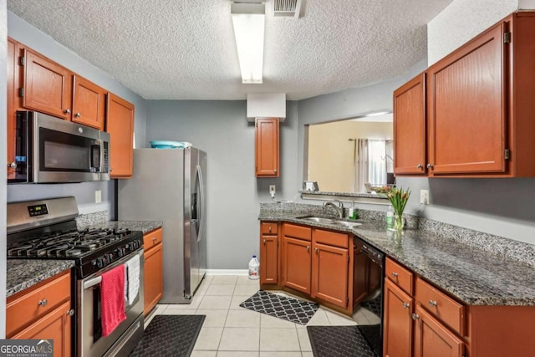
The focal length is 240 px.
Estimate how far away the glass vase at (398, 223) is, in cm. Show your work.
Endpoints: (399, 215), (398, 232)
True span ≈ 14.5 cm
Apparent span = sqrt((399 - 398)^2 + (232 - 215)^2) = 17 px
Depth = focal length * true span / apparent span = 240 * 14.5 / 17 = 204.7 cm
